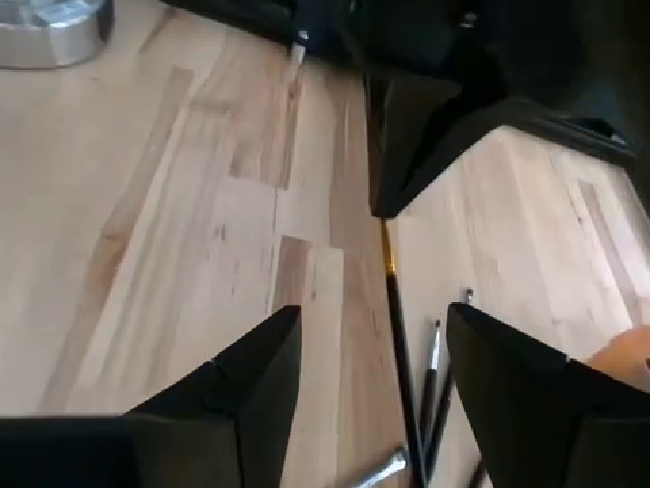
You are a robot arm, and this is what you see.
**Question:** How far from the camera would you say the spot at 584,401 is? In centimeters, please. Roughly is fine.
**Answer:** 6 centimeters

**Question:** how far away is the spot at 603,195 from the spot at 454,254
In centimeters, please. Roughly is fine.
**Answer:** 25 centimeters

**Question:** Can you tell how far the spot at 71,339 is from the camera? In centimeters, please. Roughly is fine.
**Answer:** 22 centimeters

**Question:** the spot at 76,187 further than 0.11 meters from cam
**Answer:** Yes

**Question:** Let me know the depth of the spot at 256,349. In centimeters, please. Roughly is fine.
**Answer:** 8 centimeters

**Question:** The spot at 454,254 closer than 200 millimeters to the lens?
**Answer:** No

